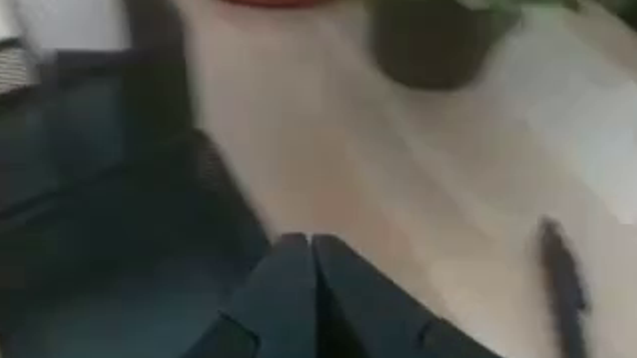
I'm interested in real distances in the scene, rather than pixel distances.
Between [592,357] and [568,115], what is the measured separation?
0.417ft

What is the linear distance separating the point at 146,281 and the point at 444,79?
17.8cm

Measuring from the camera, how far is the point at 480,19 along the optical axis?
29.2cm

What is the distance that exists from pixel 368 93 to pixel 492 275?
0.11 meters

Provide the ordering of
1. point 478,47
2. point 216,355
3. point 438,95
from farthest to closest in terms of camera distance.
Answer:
point 438,95 > point 478,47 > point 216,355

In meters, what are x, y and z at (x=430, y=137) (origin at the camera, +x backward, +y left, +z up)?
(-0.321, -0.053, 0.021)

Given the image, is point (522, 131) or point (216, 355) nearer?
point (216, 355)

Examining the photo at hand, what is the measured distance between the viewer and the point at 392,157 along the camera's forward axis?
312 millimetres

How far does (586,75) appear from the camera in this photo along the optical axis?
35.4cm

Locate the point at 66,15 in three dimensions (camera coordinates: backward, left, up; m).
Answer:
(-0.268, 0.110, 0.071)

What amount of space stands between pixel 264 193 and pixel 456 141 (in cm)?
9.8

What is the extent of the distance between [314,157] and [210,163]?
0.07 metres

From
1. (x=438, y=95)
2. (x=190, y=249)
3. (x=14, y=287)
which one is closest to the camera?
(x=14, y=287)

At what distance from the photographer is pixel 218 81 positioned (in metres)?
0.33

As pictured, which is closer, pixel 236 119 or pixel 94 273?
pixel 94 273

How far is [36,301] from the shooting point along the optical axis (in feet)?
0.80

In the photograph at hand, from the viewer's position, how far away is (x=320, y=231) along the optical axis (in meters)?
0.28

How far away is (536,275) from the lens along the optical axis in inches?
11.07

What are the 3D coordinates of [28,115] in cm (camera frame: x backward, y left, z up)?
(-30.2, 14.3, 3.1)

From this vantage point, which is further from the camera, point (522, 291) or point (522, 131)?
point (522, 131)

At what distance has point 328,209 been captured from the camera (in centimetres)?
29.2

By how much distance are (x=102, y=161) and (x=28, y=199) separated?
29mm

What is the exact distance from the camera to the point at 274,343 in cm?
6.8
